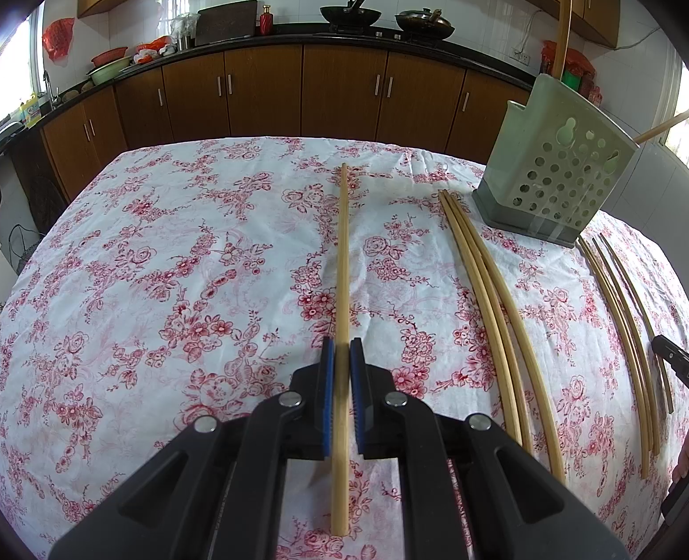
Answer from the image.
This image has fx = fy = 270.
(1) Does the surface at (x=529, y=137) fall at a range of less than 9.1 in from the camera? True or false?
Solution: True
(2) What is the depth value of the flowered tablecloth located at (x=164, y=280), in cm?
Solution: 14.4 cm from the camera.
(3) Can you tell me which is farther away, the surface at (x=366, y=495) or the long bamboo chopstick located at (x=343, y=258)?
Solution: I'd go with the long bamboo chopstick located at (x=343, y=258).
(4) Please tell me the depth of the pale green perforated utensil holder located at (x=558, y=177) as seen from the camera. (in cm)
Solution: 16.2 cm or so.
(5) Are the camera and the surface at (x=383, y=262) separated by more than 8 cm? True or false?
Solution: True
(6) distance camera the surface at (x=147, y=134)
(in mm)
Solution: Roughly 1114 mm.
